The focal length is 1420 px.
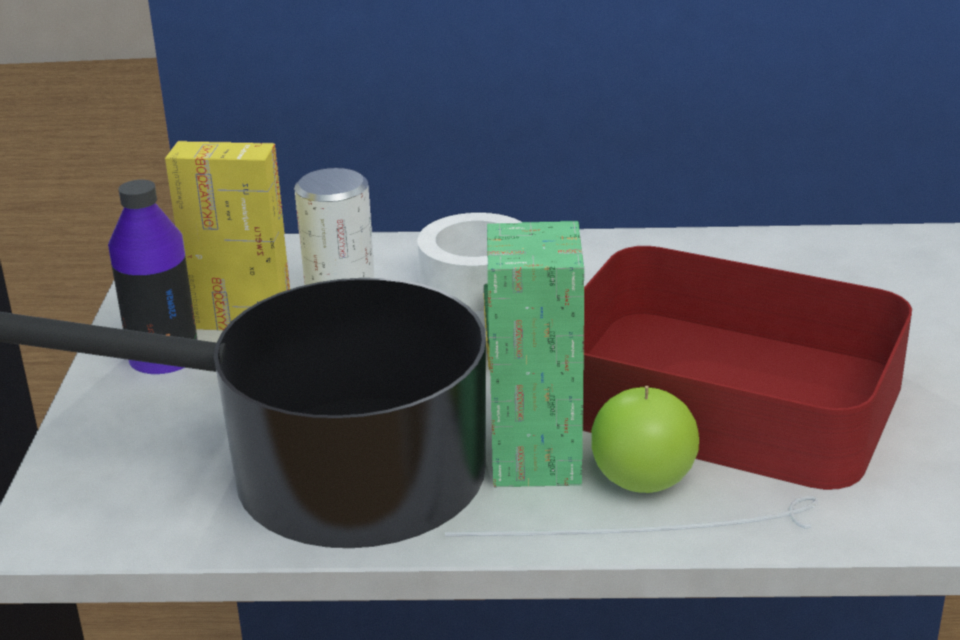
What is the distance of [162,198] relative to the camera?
11.591 ft

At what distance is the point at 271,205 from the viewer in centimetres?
123.0

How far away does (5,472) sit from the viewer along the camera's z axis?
4.934ft

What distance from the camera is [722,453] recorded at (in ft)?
3.58

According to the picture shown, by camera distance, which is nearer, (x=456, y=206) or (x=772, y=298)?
(x=772, y=298)

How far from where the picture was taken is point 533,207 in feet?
5.55

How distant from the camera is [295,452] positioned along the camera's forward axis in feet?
3.23

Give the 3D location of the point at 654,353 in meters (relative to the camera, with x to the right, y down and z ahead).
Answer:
(0.152, 0.029, 1.235)

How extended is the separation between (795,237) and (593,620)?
794mm

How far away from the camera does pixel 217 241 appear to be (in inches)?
49.15

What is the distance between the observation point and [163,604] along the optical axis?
2.23m

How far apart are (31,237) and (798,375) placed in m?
2.55

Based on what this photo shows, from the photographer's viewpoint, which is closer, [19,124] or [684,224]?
[684,224]

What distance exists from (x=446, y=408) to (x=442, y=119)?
0.71m

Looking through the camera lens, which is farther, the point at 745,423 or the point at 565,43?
the point at 565,43

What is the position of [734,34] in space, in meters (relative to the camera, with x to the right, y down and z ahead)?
(0.283, -0.318, 1.581)

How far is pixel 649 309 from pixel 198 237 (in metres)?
0.41
